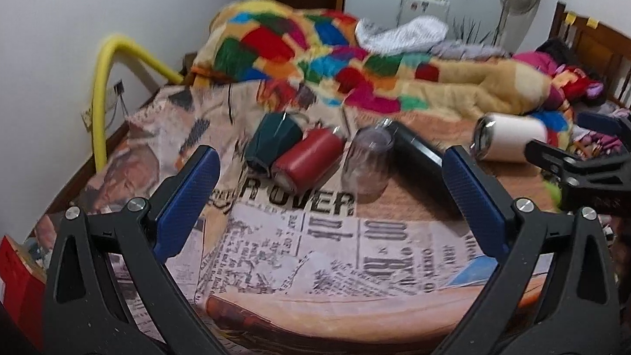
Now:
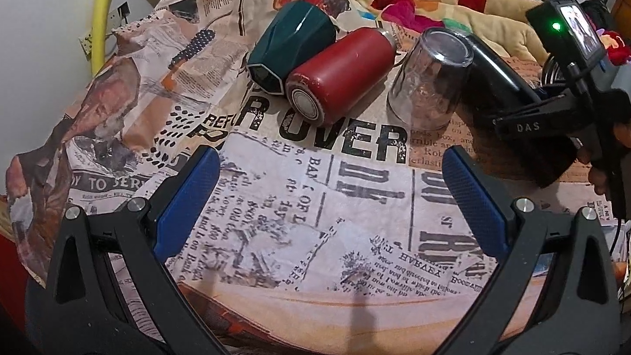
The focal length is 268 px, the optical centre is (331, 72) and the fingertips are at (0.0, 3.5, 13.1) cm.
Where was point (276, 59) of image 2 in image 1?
[264, 153]
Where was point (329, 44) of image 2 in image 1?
[298, 141]
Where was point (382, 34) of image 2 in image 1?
[333, 132]
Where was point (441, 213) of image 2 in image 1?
[378, 246]
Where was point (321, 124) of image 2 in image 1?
[295, 194]
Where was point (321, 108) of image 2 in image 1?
[294, 185]
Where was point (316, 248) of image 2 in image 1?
[297, 268]
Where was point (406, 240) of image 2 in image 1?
[354, 262]
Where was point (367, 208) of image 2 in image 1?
[328, 244]
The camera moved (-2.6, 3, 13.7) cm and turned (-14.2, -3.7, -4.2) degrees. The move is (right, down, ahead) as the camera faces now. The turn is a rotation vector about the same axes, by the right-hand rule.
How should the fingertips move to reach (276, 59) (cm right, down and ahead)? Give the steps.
Same point in image 1: (264, 153)
Lens distortion: too large to triangulate
Depth by eye ≈ 24.6 cm
Right of the camera = (x − centre x) × depth / focal length = (276 − 331) × 24.6 / 268 = -5.0 cm
Down from the camera = (y − centre y) × depth / focal length = (59 − 72) × 24.6 / 268 = -1.2 cm
Offset = (right, down, depth) − fingertips = (-5.0, -1.2, 24.6) − (0.0, 3.5, 13.1) = (-5.0, -4.7, 11.5) cm
Would the fingertips close on that exact spot? no
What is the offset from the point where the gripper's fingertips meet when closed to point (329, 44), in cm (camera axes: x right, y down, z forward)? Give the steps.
Same point in image 1: (298, 141)
Lens distortion: too large to triangulate
Depth by eye ≈ 27.8 cm
Right of the camera = (x − centre x) × depth / focal length = (329 − 331) × 27.8 / 268 = -0.2 cm
Down from the camera = (y − centre y) × depth / focal length = (44 − 72) × 27.8 / 268 = -2.9 cm
Offset = (right, down, depth) − fingertips = (-0.2, -2.9, 27.8) − (0.0, 3.5, 13.1) = (-0.2, -6.4, 14.7) cm
Would the fingertips close on that exact spot? no
